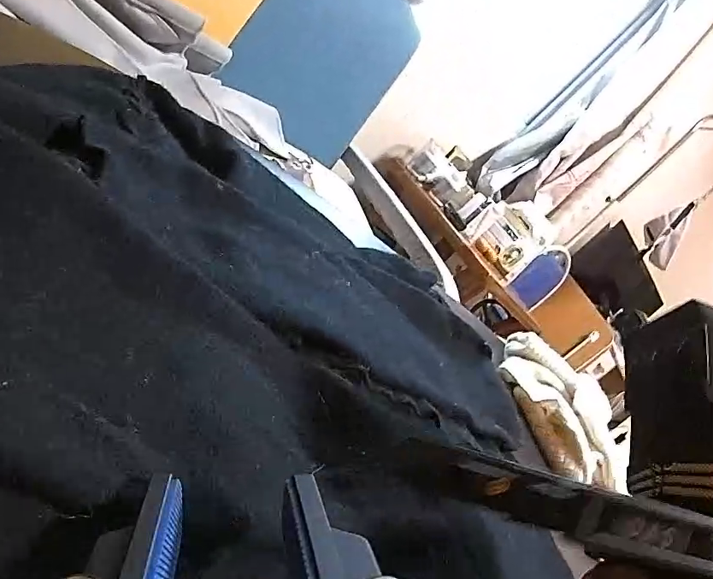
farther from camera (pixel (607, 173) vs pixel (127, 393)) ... pixel (607, 173)
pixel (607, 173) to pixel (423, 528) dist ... 189 cm
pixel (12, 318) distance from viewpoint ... 12 cm
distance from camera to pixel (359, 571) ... 8 cm
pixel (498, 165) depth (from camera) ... 176 cm
